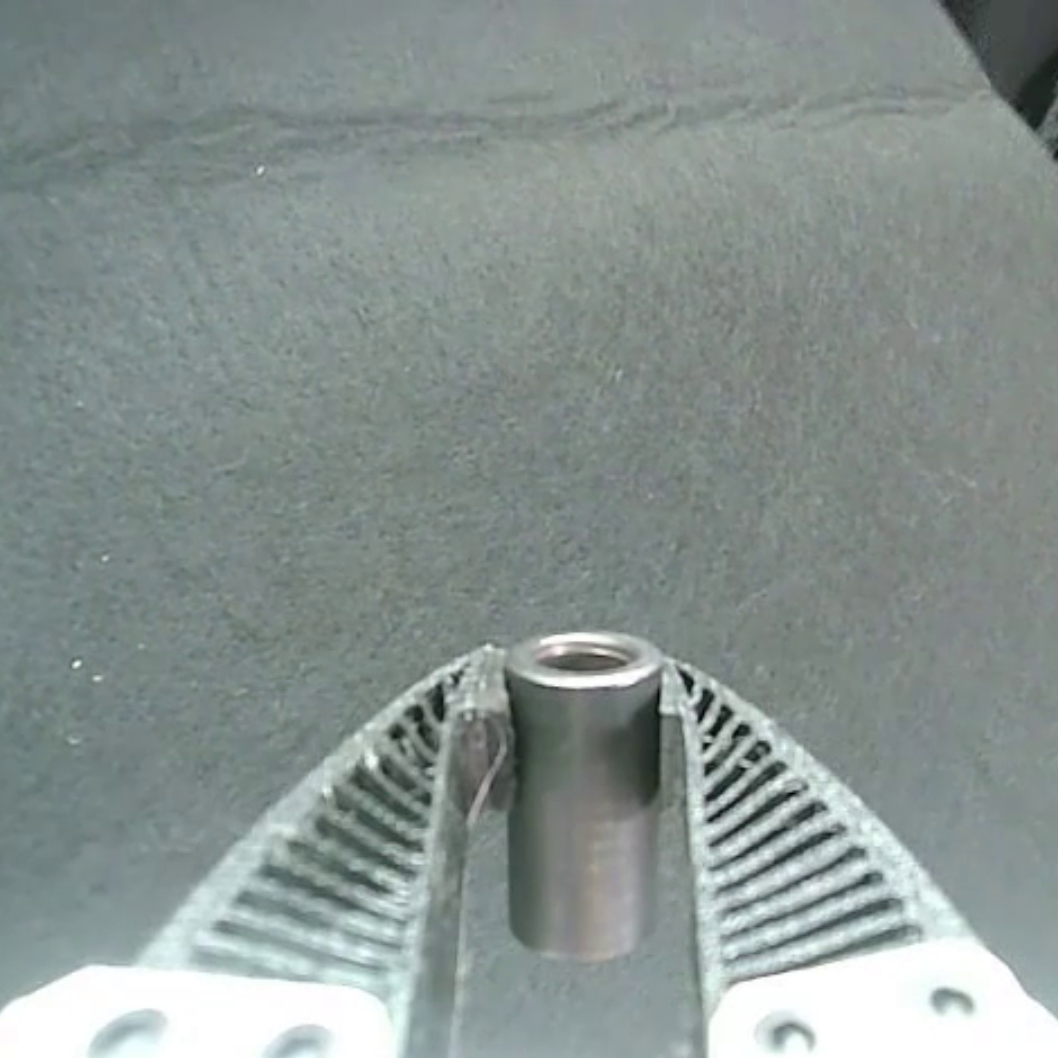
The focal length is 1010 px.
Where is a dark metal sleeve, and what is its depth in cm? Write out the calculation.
Position in the image: (586, 788)
Opposite edges: (585, 633), (585, 960)
Span in the image = 960 - 633 = 327 px
Real span ~ 4.1 cm
Distance from the camera = focal length * real span / span in the image = 1010 * 4.1 / 327 = 12.7 cm
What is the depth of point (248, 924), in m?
0.09
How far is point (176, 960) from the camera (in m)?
0.08
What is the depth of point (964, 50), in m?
0.43
